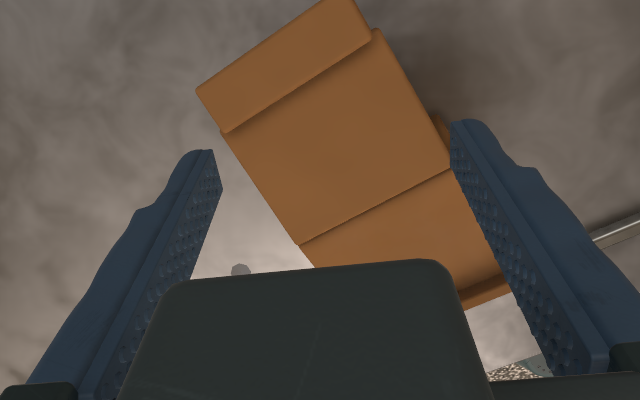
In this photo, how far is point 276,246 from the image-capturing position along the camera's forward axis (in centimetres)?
47.8

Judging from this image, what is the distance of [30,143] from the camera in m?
0.441

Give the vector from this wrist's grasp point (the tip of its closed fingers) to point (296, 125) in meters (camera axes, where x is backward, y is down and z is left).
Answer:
(-0.148, -0.034, 0.020)

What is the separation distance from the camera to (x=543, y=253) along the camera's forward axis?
0.319 feet

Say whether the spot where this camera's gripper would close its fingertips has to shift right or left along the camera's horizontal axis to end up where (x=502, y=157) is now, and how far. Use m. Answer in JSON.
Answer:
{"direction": "right", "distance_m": 0.047}

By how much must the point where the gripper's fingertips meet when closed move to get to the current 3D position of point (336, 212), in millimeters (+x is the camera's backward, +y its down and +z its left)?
(-165, 24, -7)

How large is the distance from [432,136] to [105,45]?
275 mm

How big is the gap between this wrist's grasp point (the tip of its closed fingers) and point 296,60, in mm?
146

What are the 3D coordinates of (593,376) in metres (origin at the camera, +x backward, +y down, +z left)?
(-0.060, 0.022, -0.034)

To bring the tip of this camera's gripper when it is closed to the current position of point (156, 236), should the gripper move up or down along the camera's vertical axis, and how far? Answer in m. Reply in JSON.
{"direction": "down", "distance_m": 0.024}

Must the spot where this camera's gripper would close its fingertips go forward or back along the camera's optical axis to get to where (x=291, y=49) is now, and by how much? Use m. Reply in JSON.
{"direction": "forward", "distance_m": 0.124}

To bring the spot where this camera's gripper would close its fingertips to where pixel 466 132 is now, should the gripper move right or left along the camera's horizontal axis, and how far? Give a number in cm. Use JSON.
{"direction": "right", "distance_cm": 4.2}

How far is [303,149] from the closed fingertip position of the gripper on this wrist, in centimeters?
15.5

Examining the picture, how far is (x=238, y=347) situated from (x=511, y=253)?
0.272ft

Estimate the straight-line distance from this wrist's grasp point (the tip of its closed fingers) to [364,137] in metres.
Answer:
0.148

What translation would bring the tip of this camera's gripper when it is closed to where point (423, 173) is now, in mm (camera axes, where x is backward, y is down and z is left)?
(-145, -2, -63)

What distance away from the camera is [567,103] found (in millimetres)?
387

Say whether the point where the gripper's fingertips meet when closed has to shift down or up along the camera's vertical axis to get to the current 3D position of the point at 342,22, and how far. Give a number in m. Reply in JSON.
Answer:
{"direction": "up", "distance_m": 0.089}

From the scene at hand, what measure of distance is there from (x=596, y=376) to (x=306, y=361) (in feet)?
0.137

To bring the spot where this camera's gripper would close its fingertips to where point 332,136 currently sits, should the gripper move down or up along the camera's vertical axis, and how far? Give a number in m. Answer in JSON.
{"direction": "up", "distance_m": 0.026}
